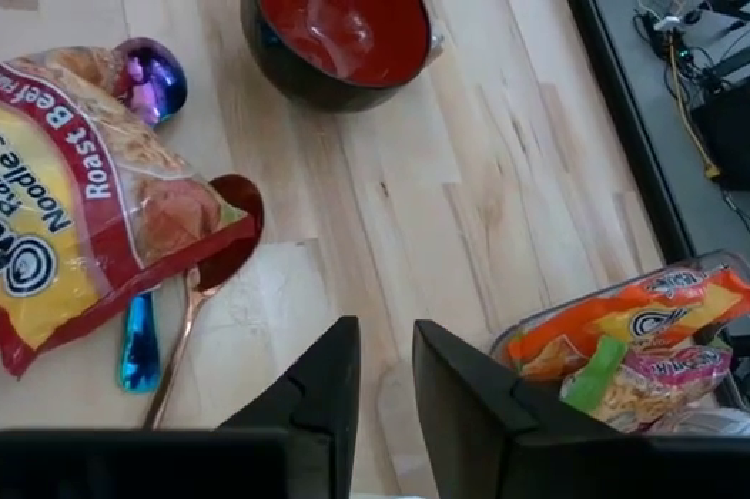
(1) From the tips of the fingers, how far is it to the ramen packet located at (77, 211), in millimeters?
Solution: 145 mm
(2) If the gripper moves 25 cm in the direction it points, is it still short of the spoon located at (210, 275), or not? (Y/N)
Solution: N
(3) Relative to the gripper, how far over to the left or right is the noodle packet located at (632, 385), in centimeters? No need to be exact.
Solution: right: 15 cm
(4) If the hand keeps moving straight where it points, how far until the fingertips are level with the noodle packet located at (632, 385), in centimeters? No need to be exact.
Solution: 12 cm
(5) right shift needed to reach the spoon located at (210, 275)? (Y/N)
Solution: N
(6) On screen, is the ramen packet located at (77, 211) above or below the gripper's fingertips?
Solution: above
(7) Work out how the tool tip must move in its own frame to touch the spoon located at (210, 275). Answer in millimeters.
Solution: left: 82 mm, then down: 39 mm, then forward: 130 mm
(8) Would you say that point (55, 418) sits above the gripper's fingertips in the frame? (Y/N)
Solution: N
